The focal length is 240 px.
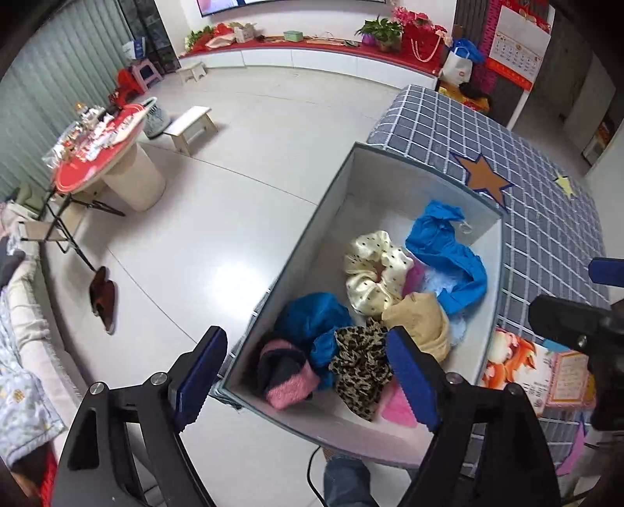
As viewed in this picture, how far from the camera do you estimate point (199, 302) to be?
0.869 m

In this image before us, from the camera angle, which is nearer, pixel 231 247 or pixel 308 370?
pixel 308 370

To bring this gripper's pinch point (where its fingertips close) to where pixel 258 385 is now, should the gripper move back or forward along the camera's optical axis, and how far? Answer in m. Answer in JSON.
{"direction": "forward", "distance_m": 0.058}

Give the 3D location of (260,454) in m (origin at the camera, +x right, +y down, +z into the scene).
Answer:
(-0.164, 0.671, 0.650)

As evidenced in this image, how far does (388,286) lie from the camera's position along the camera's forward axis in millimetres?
235

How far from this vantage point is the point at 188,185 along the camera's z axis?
110.9cm

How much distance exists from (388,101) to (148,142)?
1.775 meters

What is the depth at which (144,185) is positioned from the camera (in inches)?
38.70

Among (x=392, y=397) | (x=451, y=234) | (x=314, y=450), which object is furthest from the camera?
(x=314, y=450)

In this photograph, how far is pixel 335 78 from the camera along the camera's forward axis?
4.578 ft

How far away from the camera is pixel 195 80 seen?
177.2cm

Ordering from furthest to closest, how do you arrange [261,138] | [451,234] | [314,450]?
1. [261,138]
2. [314,450]
3. [451,234]

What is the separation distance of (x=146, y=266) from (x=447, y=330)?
1173mm

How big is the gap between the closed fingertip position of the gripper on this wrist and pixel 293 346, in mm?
79

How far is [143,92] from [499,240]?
3.715 metres

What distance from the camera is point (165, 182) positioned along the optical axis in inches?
44.60

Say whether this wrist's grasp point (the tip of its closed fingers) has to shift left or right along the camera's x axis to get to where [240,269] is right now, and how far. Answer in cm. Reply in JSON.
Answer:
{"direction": "left", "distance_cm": 25.6}

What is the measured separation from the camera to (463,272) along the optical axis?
0.720 feet

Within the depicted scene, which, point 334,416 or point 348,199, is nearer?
point 334,416

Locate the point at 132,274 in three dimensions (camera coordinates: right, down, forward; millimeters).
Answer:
(-847, 40, 946)

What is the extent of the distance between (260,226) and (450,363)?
0.873m

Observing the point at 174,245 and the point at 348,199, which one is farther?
the point at 174,245

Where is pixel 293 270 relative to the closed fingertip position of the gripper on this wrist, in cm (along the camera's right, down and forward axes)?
(-1.2, -3.1, 8.5)

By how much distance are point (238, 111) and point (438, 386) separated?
1.761m

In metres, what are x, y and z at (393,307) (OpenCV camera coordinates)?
(0.084, 0.040, 0.219)

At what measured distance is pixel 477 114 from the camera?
41.8 centimetres

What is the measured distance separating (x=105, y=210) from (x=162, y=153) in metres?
0.571
